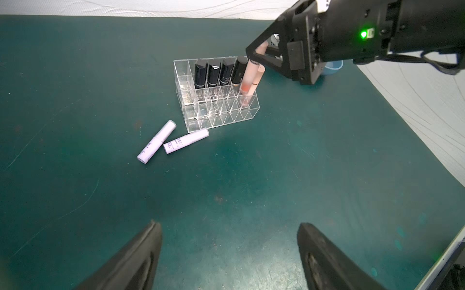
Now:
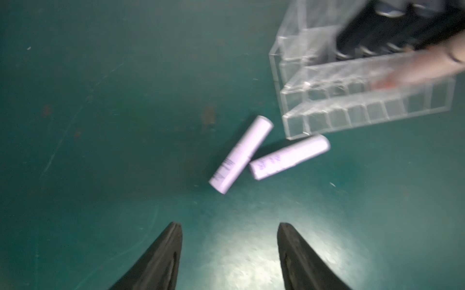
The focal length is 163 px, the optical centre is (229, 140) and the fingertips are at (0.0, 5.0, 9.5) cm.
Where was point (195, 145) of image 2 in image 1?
[128, 139]
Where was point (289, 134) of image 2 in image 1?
[189, 130]
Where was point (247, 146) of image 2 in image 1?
[160, 135]
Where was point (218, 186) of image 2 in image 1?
[142, 158]
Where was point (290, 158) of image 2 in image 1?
[186, 140]
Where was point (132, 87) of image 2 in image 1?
[85, 111]
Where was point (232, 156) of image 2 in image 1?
[151, 141]
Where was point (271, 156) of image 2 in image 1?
[175, 140]
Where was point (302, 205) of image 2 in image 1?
[198, 167]
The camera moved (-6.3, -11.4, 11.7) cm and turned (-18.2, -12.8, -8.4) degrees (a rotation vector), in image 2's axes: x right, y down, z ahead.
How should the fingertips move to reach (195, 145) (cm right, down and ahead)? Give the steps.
In image 1: (128, 139)
Lens distortion: small
Without the rotation = (128, 139) rotated by (18.2, 12.8, 8.4) degrees = (173, 76)
Parallax in y = 76 − 145 = -69 px
Pixels from centre = 76 − 140 = -64 px
Depth = (focal length × move down − pixels from centre × move ahead) ÷ parallax = (163 × (-11.4) − (-64) × 11.7) ÷ (-69) = (-1858.2 − (-748.8)) ÷ (-69) = -1109.4 ÷ (-69) = 16.1 cm
Right of the camera = (x − centre x) × depth ÷ focal length = (195 − 229) × 16.1 ÷ 163 = -3.4 cm
Down from the camera = (y − centre y) × depth ÷ focal length = (145 − 140) × 16.1 ÷ 163 = 0.5 cm
Offset = (right, down, depth) − fingertips = (-3.4, 0.5, 16.1) − (0.0, 5.0, 9.5) = (-3.4, -4.5, 6.6) cm
Would the fingertips close on that exact spot? no
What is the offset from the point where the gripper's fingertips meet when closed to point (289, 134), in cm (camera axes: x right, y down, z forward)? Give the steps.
In image 1: (189, 130)
Lens distortion: small
Without the rotation = (189, 130) rotated by (18.2, 12.8, 8.4) degrees = (231, 73)
Parallax in y = 73 − 134 = -61 px
Pixels from centre = 73 − 140 = -67 px
Depth = (focal length × move down − pixels from centre × move ahead) ÷ parallax = (163 × (-11.4) − (-67) × 11.7) ÷ (-61) = (-1858.2 − (-783.9)) ÷ (-61) = -1074.3 ÷ (-61) = 17.6 cm
Right of the camera = (x − centre x) × depth ÷ focal length = (289 − 229) × 17.6 ÷ 163 = 6.5 cm
Down from the camera = (y − centre y) × depth ÷ focal length = (134 − 140) × 17.6 ÷ 163 = -0.6 cm
Offset = (right, down, depth) − fingertips = (6.5, -0.6, 17.6) − (0.0, 5.0, 9.5) = (6.5, -5.6, 8.1) cm
Would the fingertips close on that exact spot? no
